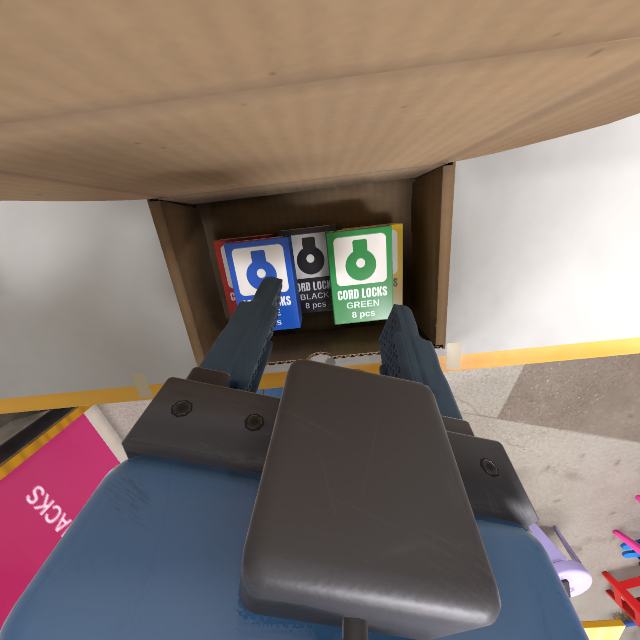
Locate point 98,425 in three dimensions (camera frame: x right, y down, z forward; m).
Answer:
(-1.011, 0.482, 1.224)

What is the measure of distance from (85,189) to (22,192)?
0.024 metres

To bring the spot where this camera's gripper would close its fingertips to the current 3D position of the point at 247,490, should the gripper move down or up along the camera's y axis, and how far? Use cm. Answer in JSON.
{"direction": "down", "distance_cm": 3.9}

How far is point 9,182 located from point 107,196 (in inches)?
2.26

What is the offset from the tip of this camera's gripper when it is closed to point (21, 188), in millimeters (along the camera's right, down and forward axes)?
(-140, -53, -40)

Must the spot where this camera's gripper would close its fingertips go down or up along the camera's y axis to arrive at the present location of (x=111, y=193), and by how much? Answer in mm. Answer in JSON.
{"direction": "up", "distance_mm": 67}

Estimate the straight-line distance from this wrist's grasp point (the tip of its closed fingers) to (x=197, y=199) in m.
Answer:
0.155

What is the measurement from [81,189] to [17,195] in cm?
2.9

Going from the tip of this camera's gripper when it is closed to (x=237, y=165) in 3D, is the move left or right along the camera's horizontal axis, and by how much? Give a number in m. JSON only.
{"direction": "left", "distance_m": 0.046}

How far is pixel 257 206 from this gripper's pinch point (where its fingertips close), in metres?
0.153

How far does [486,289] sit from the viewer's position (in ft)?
0.927

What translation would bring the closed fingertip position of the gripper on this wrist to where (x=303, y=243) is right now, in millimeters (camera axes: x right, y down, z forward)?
(-23, -63, 80)

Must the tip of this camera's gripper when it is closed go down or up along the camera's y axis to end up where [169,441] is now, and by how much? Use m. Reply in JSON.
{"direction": "down", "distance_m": 0.032}

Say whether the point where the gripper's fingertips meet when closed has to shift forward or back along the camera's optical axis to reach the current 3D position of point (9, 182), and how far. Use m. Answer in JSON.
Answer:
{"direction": "back", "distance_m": 0.051}

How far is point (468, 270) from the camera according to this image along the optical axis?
0.276 meters

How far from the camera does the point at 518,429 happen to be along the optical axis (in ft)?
4.260

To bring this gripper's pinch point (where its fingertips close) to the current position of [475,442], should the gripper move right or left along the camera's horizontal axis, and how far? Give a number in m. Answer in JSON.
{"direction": "right", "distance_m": 0.035}

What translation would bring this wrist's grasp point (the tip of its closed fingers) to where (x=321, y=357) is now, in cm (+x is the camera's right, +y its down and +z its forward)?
(-0.6, 4.9, 15.2)

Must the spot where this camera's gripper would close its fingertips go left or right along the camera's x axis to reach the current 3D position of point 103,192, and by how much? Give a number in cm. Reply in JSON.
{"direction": "left", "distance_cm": 12.7}

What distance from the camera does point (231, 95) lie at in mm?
60
